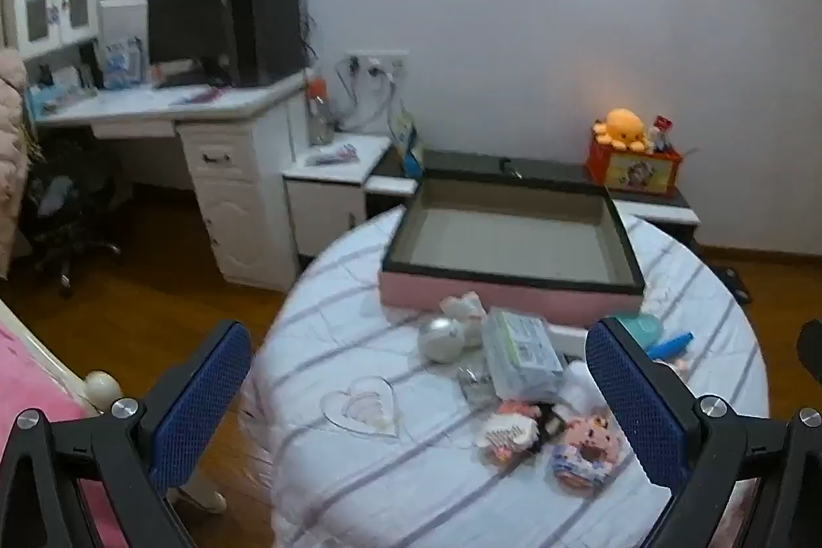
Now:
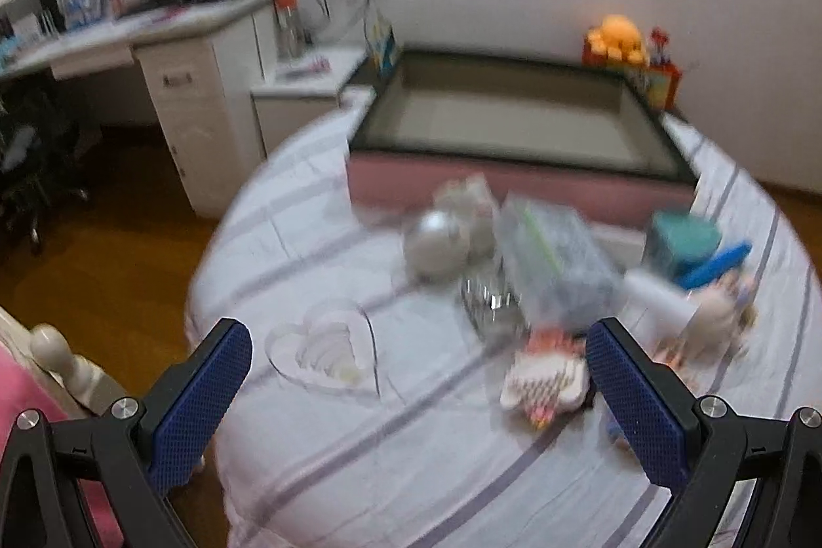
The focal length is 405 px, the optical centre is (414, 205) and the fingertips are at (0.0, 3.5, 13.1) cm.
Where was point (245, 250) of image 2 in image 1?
[302, 335]
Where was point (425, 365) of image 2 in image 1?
[430, 419]
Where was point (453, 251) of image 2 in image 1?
[452, 344]
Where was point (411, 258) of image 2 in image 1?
[423, 348]
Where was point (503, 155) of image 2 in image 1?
[495, 271]
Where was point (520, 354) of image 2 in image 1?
[493, 414]
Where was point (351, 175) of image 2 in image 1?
[382, 286]
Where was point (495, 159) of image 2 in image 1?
[488, 275]
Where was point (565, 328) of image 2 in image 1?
[522, 399]
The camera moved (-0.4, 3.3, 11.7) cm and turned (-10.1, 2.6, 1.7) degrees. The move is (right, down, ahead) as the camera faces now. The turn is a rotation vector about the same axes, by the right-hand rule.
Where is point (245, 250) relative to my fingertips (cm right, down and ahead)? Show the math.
Match in image 1: (302, 335)
Lens distortion: small
Without the rotation = (302, 335) rotated by (10.1, -2.6, -1.7) degrees = (290, 264)
Parallax in x = 290 - 245 = 45 px
Pixels from centre = 290 - 414 = -124 px
Depth = (focal length × move right - pixels from centre × move ahead) / parallax = (405 × (-0.4) - (-124) × 11.7) / 45 = (-162 - (-1450.8)) / 45 = 1288.8 / 45 = 28.6 cm
Right of the camera ≈ -12.9 cm
Down from the camera ≈ 3.5 cm
From the fingertips = (right, down, depth) - fingertips = (-12.9, 3.5, 28.6) - (0.0, 3.5, 13.1) = (-12.9, 0.0, 15.5) cm
Between the fingers? no
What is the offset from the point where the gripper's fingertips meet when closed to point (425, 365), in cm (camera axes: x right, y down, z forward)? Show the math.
Match in image 1: (430, 419)
Lens distortion: too large to triangulate
Estimated depth ≈ 21.5 cm
Right of the camera ≈ 0.6 cm
Down from the camera ≈ 9.0 cm
From the fingertips = (right, down, depth) - fingertips = (0.6, 9.0, 21.5) - (0.0, 3.5, 13.1) = (0.6, 5.5, 8.4) cm
Between the fingers? no
